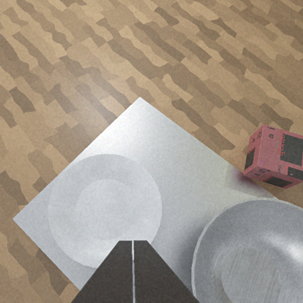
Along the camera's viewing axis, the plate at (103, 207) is 356 mm out.
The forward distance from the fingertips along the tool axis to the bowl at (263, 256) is 203 mm.
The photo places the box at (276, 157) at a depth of 348 mm.
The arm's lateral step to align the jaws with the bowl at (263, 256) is 178 mm to the right.
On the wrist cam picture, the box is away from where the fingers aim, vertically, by 40 mm up.
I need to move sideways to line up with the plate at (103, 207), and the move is 40 mm to the left.
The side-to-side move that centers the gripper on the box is 201 mm to the right.
